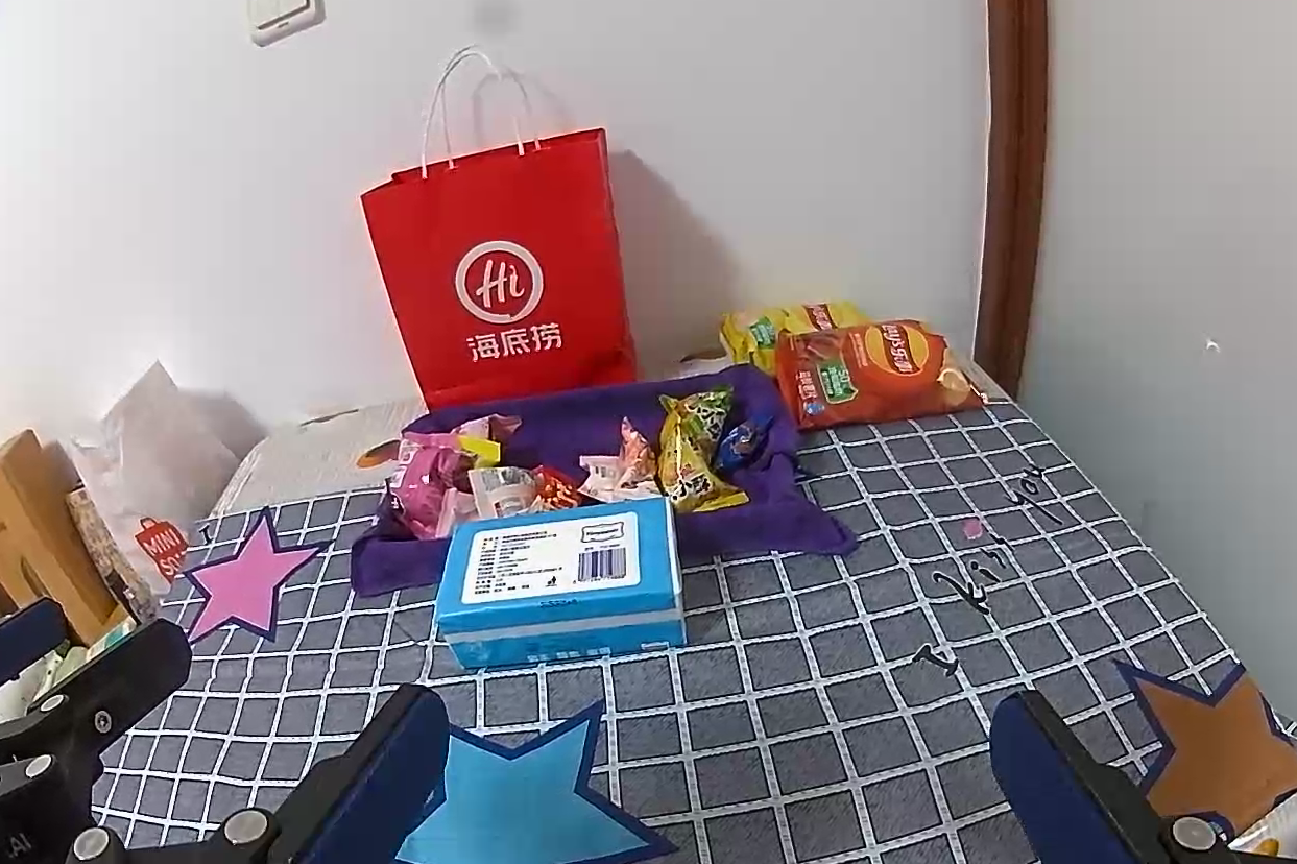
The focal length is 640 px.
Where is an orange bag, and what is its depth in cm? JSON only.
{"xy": [884, 370], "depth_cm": 58.2}
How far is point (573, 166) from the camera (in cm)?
49.2
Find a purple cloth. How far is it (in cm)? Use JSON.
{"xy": [565, 427], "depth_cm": 60.5}
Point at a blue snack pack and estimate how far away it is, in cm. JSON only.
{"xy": [559, 582], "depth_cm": 38.1}
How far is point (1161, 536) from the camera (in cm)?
56.5
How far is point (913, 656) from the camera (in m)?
0.386
